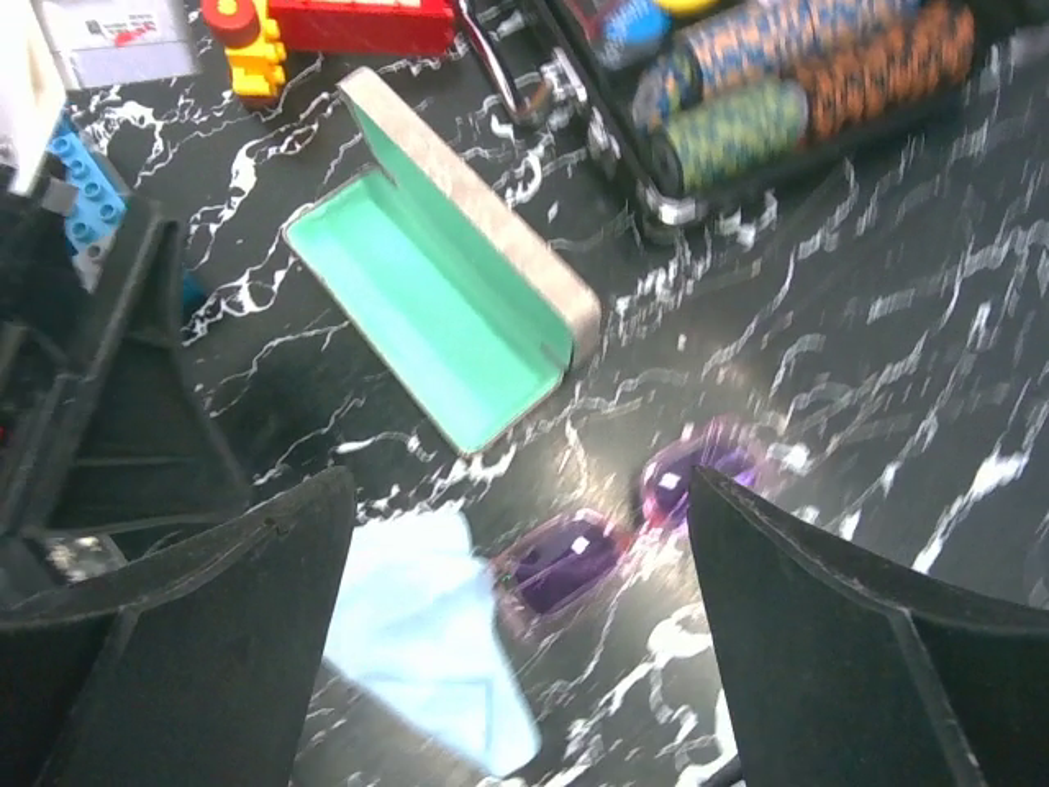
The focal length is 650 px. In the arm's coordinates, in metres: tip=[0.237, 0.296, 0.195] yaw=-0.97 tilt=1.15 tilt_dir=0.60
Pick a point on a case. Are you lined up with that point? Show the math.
Case: at (577, 82)
Where the gripper would land, going straight down: (522, 539)
Offset right in the picture ≈ 0.028 m
Offset up in the picture ≈ 0.233 m
Picture right, in the arm's axes = (cos(yaw), sin(yaw)) = (cos(-0.97), sin(-0.97)) = (0.565, -0.825)
Picture up, in the arm's axes = (-sin(yaw), cos(yaw)) = (0.825, 0.565)
Move = offset right * picture right + offset up * picture up = 0.028 * (0.565, -0.825) + 0.233 * (0.825, 0.565) = (0.208, 0.109) m
New position = tip + move = (0.237, 0.296) + (0.208, 0.109) = (0.445, 0.405) m
Distance to move = sqrt(0.208^2 + 0.109^2) = 0.235 m
Lined up (within 0.02 m)? 0.235 >= 0.02, so no
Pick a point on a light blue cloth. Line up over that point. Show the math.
Light blue cloth: at (413, 638)
Where the gripper would land, going straight down: (522, 539)
Offset right in the picture ≈ -0.052 m
Offset up in the picture ≈ -0.047 m
Picture right, in the arm's axes = (cos(yaw), sin(yaw)) = (cos(-0.97), sin(-0.97)) = (0.565, -0.825)
Picture up, in the arm's axes = (-sin(yaw), cos(yaw)) = (0.825, 0.565)
Move = offset right * picture right + offset up * picture up = -0.052 * (0.565, -0.825) + (-0.047) * (0.825, 0.565) = (-0.068, 0.016) m
New position = tip + move = (0.237, 0.296) + (-0.068, 0.016) = (0.169, 0.312) m
Distance to move = sqrt((-0.068)^2 + 0.016^2) = 0.070 m
Lined up before moving (within 0.02 m)? 0.070 >= 0.02, so no
